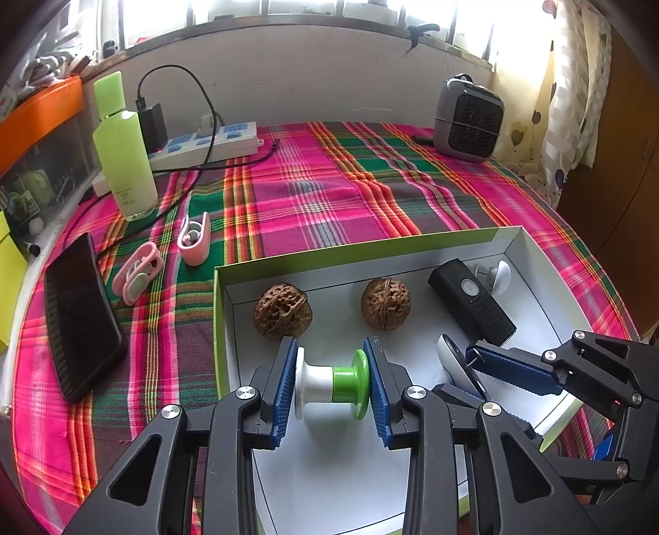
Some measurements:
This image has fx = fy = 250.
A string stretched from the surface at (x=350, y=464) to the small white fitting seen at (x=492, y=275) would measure 15.4 cm.
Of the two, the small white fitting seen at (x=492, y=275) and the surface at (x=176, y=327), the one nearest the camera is the surface at (x=176, y=327).
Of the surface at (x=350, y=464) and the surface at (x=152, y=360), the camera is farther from the surface at (x=152, y=360).
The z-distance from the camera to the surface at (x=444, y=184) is 26.8 cm.
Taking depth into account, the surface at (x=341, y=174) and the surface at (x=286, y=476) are 26.8 cm apart.
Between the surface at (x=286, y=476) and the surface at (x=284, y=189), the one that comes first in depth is the surface at (x=286, y=476).
